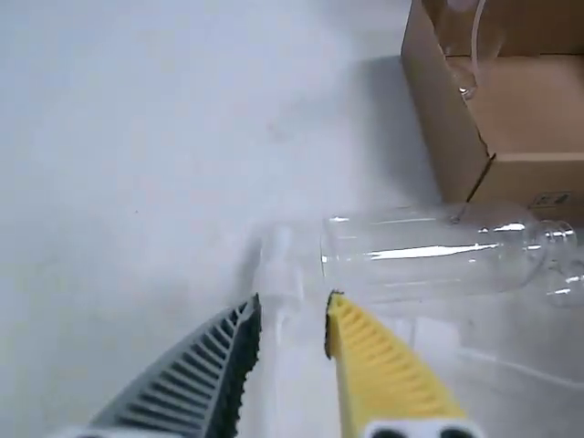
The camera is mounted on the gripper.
What's the z-distance of the spot at pixel (368, 372) from the camera? Reply in plain English.

The z-distance from the camera to the spot at pixel (368, 372) is 0.098 metres.

Between the spot at pixel (571, 181) and the spot at pixel (368, 372), what's the distance? Reply in plain English.

As the crow flies, the spot at pixel (571, 181) to the spot at pixel (368, 372) is 0.186 metres.

How far is the spot at pixel (497, 139) from where the picture was taken? Reply in plain English.

In this image, the depth of the spot at pixel (497, 139) is roughly 0.289 metres.

Checking: how far is the spot at pixel (47, 148) from my camera right now? Reply in plain English.

The range from the camera to the spot at pixel (47, 148) is 0.272 metres.

Between the spot at pixel (568, 200) and the spot at pixel (497, 139), what's the distance? Reply in plain English.

Measured point to point, the spot at pixel (568, 200) and the spot at pixel (497, 139) are 0.074 metres apart.

How far from the camera would you say the spot at pixel (571, 181) is? Reply in plain English.

From the viewpoint of this photo, the spot at pixel (571, 181) is 0.219 metres away.

closer to camera: the spot at pixel (97, 380) or the spot at pixel (568, 200)? Reply in plain English.

Of the two, the spot at pixel (97, 380) and the spot at pixel (568, 200), the one nearest the camera is the spot at pixel (97, 380).

Tell me the distance from the camera to the spot at pixel (408, 119). Reply in plain English.

The image puts the spot at pixel (408, 119) at a depth of 0.286 metres.

